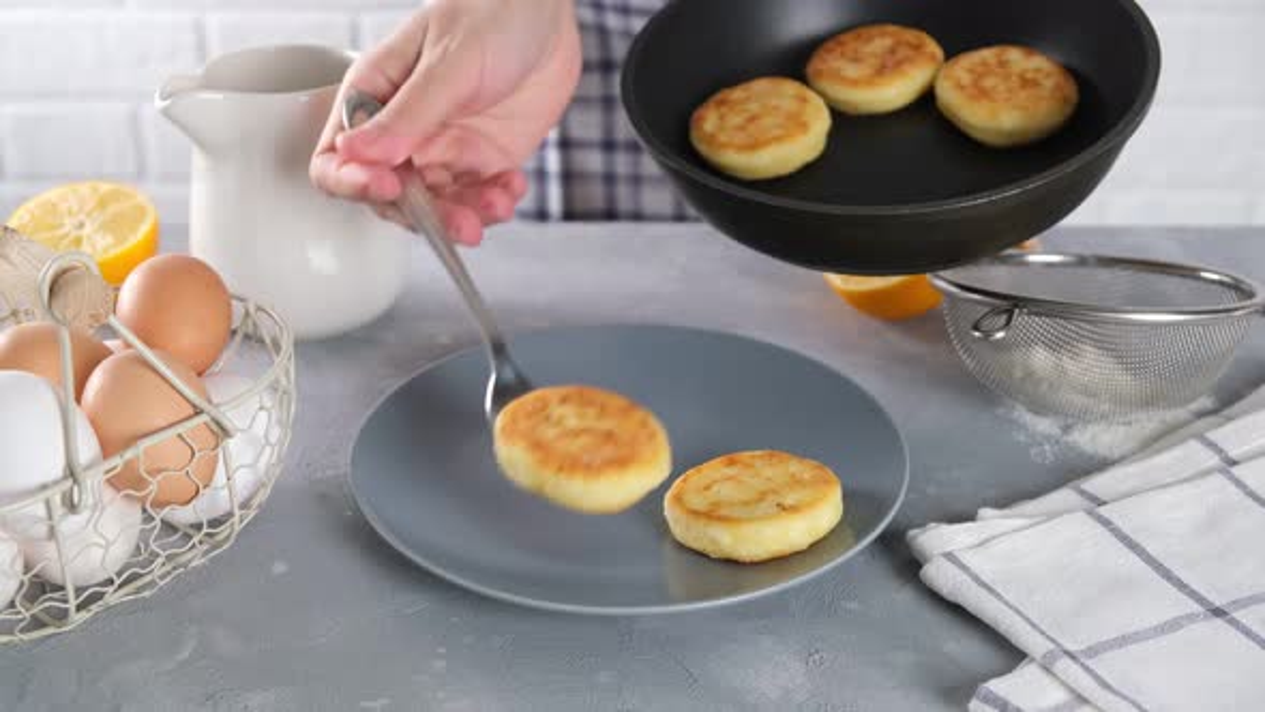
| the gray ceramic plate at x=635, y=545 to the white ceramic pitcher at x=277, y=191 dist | 27.5cm. |
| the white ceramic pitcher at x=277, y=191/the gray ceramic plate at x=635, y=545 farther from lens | The white ceramic pitcher. |
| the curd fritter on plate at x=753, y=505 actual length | 7.2cm. |
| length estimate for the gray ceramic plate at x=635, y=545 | 24.4cm. |
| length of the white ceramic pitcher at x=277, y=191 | 14.7cm. |
